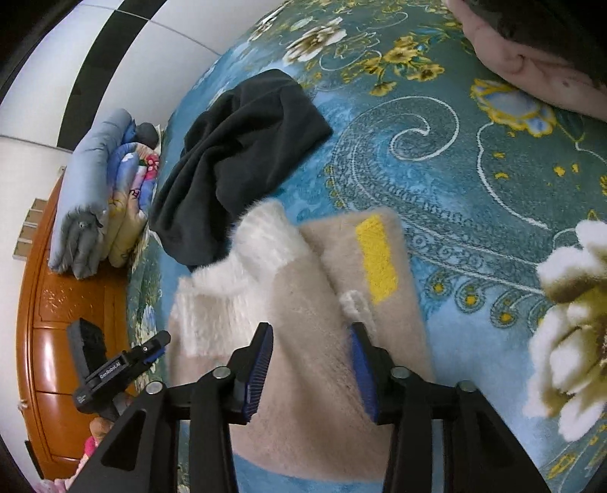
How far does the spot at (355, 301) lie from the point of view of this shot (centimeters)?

The camera is separated from the spot at (355, 301) by 14.4cm.

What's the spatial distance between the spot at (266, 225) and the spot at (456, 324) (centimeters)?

Straight-line distance, the spot at (266, 225) to the spot at (456, 324): 15.0cm.

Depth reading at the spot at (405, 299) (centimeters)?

The spot at (405, 299) sits 13.3cm from the camera.

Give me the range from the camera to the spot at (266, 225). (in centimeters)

The distance from the camera to the spot at (266, 225) is 16.5cm.

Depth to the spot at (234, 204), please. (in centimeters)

From where the picture was taken, the spot at (234, 204) is about 26.2cm away.

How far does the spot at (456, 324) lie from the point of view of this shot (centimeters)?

From the lens, the spot at (456, 324) is about 12.9cm away.

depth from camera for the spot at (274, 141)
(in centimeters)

In camera coordinates, the spot at (274, 141) has a depth of 25.1cm.

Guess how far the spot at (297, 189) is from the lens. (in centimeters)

Measured from the camera, the spot at (297, 189) is 24.2cm away.

